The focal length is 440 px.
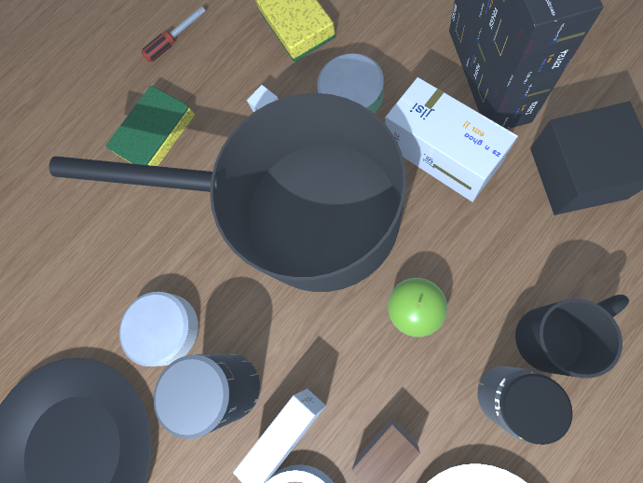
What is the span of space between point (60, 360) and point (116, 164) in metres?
0.259

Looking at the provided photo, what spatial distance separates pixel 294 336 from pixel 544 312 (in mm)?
269

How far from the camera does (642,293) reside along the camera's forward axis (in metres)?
0.477

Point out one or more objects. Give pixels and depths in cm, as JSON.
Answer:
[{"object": "can", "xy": [353, 79], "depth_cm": 55.2}, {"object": "sponge", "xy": [150, 128], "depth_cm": 59.1}, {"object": "pot", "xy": [293, 189], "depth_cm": 56.3}]

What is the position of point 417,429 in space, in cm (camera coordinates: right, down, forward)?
(10.3, 20.2, 48.1)

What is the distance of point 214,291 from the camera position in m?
0.551

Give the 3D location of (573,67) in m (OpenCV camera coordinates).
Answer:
(0.319, -0.220, 0.549)

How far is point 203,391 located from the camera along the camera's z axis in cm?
41.5

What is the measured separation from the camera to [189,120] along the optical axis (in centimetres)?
61.0

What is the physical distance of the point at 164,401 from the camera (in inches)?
16.46

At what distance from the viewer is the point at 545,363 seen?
0.419 metres

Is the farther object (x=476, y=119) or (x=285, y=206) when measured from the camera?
(x=285, y=206)

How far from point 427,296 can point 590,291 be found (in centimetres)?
19.0

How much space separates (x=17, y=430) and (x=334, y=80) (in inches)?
22.50

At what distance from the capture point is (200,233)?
22.54 inches

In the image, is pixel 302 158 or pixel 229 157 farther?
pixel 302 158

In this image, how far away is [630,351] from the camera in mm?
466

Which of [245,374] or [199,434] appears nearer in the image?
[199,434]
